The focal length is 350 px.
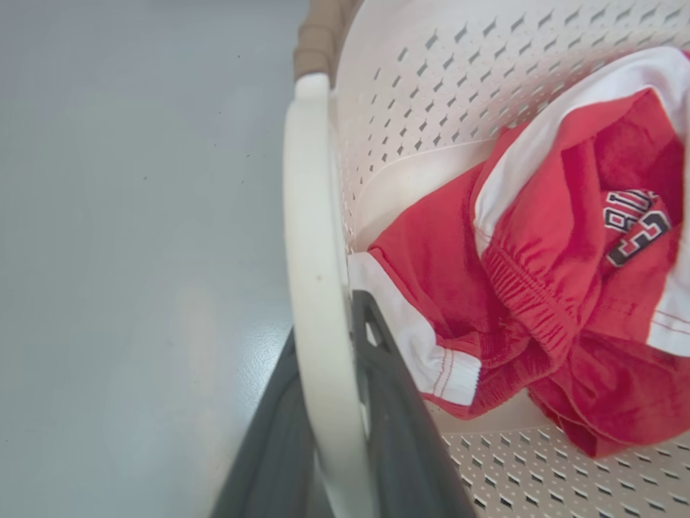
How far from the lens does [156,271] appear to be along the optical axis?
0.222 metres

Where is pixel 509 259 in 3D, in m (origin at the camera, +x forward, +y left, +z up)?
(0.161, -0.075, 0.000)

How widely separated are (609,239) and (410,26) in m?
0.145

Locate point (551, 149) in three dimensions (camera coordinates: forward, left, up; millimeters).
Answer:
(157, -93, 50)

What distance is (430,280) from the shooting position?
0.192 metres

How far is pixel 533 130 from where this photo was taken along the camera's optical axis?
0.549 feet

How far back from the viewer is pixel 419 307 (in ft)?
0.569

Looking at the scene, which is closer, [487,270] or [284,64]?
[487,270]

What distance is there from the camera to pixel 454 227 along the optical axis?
0.192 metres

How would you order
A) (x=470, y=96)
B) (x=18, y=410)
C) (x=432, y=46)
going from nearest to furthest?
(x=432, y=46), (x=470, y=96), (x=18, y=410)

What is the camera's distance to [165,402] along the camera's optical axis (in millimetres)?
221

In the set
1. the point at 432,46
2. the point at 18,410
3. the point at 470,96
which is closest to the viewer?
the point at 432,46

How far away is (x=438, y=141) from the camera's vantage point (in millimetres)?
206

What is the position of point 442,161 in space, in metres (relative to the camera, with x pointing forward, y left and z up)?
(0.215, -0.059, 0.060)

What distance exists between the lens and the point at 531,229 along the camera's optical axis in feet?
0.504

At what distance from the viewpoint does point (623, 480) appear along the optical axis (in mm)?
163

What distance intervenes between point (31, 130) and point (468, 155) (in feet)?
0.909

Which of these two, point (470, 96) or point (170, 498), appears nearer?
point (470, 96)

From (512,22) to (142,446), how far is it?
0.297 meters

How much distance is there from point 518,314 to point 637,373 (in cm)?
8.0

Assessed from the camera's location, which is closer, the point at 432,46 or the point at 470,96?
the point at 432,46

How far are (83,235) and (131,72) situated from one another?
4.35 inches

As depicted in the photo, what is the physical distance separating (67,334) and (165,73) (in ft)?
0.584
